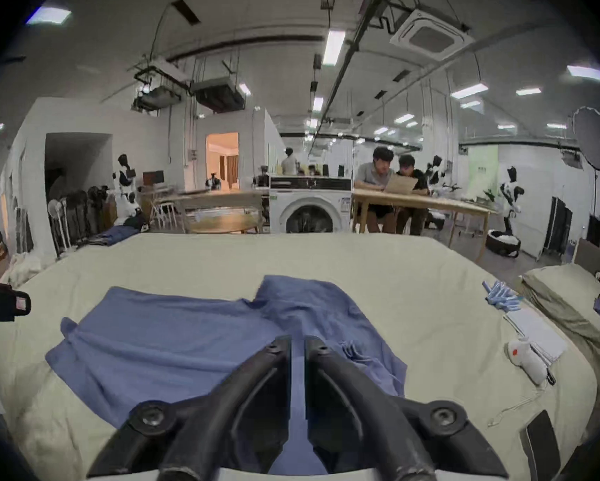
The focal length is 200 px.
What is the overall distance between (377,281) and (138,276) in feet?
2.342

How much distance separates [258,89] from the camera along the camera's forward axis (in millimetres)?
6283

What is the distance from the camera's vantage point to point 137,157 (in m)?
3.767

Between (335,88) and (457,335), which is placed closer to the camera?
(457,335)

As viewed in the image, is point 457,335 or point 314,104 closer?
point 457,335

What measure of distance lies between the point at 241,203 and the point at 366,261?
1.159 meters

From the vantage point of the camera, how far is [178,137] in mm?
4688

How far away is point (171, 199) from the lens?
1.374 metres

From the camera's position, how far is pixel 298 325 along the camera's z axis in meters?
0.309

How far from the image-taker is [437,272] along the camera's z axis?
55.3 centimetres

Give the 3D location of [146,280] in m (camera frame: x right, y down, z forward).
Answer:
(-0.448, 0.110, 0.460)

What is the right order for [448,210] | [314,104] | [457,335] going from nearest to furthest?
[457,335] → [448,210] → [314,104]

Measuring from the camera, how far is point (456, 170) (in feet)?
15.803

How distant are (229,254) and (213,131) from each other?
249.56 inches

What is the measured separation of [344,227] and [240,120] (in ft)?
18.846

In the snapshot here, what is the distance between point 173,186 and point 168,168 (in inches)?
27.85

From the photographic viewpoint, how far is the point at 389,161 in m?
1.868

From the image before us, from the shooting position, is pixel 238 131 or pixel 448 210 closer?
pixel 448 210

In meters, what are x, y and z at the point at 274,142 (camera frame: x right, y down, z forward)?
(-0.945, -3.726, 6.927)

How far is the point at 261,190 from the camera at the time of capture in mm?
1489

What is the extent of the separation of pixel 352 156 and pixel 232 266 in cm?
806.0

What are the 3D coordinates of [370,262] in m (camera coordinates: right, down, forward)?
(0.236, 0.071, 0.636)

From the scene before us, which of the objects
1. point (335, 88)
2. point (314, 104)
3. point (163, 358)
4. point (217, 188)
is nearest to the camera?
point (163, 358)
